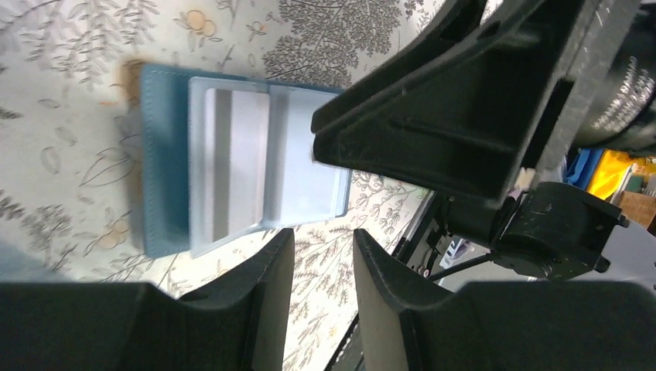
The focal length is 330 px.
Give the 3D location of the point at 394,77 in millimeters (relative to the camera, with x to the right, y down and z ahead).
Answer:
(35, -59, 176)

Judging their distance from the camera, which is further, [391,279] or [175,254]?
[175,254]

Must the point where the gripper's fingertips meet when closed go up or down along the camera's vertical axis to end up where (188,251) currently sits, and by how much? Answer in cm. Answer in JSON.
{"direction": "down", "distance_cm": 2.1}

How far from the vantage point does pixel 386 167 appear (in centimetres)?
14.2

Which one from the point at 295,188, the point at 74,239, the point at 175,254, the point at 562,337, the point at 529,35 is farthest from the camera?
the point at 295,188

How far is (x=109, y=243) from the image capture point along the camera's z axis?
179mm

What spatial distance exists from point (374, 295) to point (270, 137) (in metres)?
0.154

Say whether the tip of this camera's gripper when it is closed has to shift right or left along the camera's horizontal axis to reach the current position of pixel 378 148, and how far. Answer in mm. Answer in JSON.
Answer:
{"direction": "right", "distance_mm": 23}

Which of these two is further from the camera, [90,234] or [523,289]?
[90,234]

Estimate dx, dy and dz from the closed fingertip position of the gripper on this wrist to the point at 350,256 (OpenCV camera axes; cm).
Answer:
(2.1, 4.5, 16.6)

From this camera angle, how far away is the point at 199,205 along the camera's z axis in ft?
0.582

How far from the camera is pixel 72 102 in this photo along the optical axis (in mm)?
154

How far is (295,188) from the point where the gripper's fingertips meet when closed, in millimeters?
92

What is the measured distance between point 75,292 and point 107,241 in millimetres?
175

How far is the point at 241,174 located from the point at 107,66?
8.6cm

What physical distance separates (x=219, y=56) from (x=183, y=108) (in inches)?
1.60

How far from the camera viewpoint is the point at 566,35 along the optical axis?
4.26 inches

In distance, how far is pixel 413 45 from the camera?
6.79 inches

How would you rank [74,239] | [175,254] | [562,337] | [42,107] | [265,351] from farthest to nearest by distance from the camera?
1. [175,254]
2. [74,239]
3. [42,107]
4. [265,351]
5. [562,337]

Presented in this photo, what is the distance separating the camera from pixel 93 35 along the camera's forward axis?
153 millimetres

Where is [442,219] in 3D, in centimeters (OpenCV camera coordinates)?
(13.0, 3.5, 38.0)

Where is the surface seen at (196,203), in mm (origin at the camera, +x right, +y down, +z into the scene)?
(-70, 8, 176)

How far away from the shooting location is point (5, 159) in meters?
0.145

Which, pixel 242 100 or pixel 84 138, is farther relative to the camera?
pixel 242 100

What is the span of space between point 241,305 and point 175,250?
15.6 centimetres

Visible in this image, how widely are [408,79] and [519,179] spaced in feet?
0.210

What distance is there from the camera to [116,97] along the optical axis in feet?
0.540
